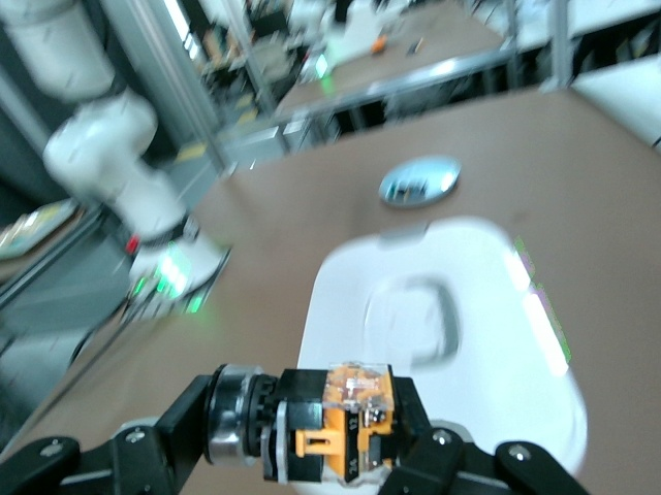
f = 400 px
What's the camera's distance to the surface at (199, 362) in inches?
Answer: 27.0
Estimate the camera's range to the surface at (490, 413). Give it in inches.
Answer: 12.1
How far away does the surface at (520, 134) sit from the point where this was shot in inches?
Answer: 39.1
